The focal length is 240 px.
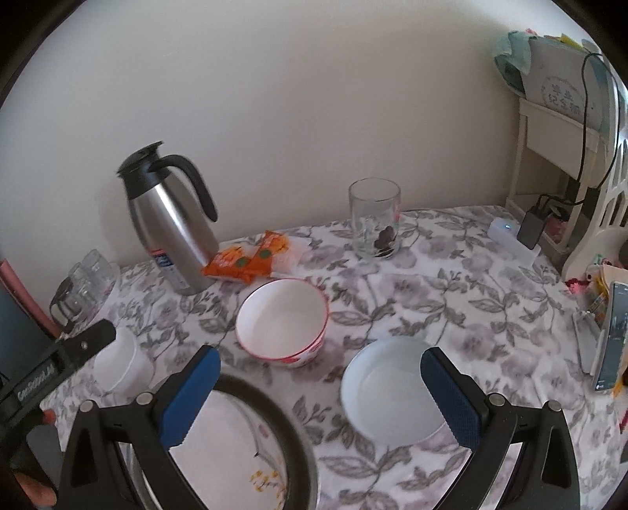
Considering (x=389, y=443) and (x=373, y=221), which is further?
(x=373, y=221)

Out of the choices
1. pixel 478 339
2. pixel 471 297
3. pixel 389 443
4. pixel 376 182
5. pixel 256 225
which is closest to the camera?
pixel 389 443

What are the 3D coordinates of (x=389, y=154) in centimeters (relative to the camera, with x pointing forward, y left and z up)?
(42.0, -14.2, 24.2)

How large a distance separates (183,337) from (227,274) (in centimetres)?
13.2

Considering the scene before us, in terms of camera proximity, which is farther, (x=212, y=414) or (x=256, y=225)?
(x=256, y=225)

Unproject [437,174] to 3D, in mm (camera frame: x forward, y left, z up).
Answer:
(446, -259, 221)

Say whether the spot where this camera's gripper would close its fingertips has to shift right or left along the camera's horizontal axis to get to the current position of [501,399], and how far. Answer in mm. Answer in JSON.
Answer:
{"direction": "right", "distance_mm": 61}

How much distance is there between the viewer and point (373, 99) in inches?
13.53

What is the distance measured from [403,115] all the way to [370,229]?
25.3cm

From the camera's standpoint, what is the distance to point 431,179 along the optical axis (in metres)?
0.454

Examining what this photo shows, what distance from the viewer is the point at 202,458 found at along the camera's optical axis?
189mm

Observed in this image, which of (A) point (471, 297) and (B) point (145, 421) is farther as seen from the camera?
(A) point (471, 297)

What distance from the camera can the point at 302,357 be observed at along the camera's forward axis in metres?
0.251

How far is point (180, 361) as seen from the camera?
1.028 ft

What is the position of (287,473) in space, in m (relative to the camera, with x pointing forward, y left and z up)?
(0.158, 0.028, -0.173)

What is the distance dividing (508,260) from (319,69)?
474mm

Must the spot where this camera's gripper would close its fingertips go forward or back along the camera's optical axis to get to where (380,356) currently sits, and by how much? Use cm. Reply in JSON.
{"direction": "forward", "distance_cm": 11.2}

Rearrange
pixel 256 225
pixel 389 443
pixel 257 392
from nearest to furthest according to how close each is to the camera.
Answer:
1. pixel 389 443
2. pixel 257 392
3. pixel 256 225

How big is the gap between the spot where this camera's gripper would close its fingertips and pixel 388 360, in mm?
146

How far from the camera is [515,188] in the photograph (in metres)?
0.420

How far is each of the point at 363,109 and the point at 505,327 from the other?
1.408 feet

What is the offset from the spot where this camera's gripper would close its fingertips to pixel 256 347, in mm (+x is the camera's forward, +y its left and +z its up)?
(164, 80, -54)

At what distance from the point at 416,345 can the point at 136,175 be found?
0.438 meters

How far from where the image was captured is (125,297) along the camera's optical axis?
1.461 feet

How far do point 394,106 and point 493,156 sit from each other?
27.3 centimetres

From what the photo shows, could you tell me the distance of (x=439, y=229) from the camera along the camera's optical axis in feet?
1.371

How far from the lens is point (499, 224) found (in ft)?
1.181
